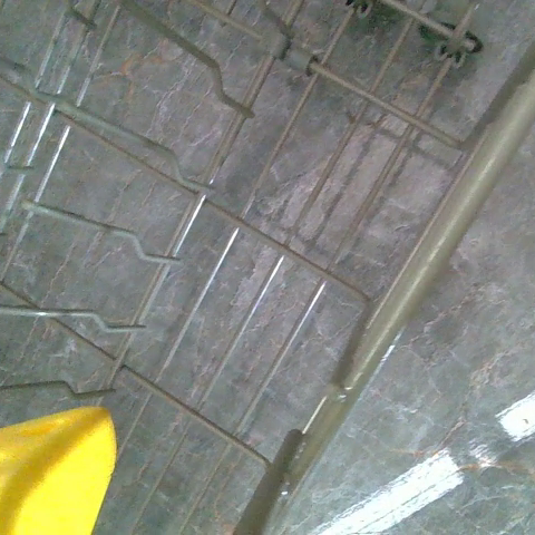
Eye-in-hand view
the dish rack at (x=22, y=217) depth along approach from the gripper tips: 211 millimeters
the dish rack offset left or right of the fingertips: 211 millimeters to the left
